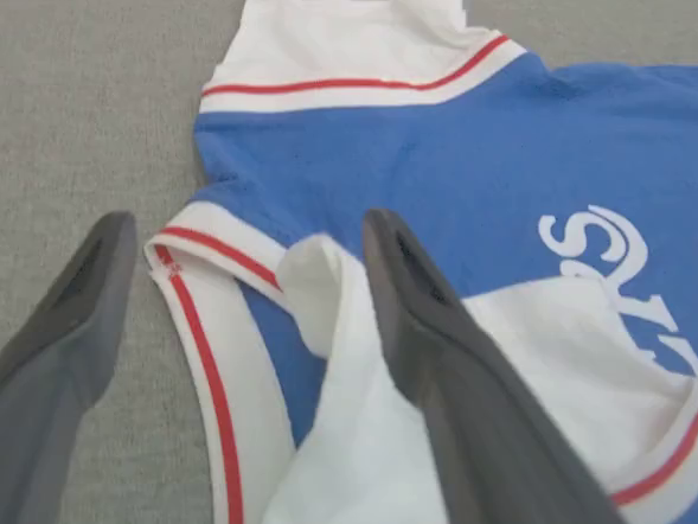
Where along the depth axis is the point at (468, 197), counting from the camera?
10.0 inches.
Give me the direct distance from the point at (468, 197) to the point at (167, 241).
4.9 inches.
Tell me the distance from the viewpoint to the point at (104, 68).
10.4 inches.
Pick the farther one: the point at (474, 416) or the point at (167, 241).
The point at (167, 241).
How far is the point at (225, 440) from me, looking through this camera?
7.2 inches.
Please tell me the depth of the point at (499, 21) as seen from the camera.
13.8 inches.
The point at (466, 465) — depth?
2.9 inches.
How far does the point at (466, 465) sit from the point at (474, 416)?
0.2 inches.
